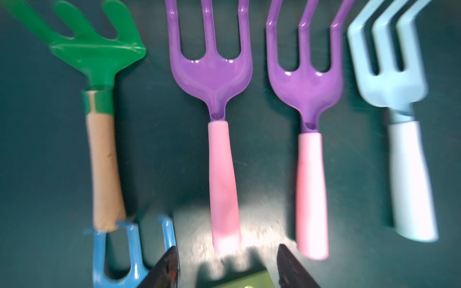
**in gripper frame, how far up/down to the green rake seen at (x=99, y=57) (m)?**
Up 0.092 m.

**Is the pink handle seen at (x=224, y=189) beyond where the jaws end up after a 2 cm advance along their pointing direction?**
Yes.

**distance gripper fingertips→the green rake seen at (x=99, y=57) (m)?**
0.162 m.

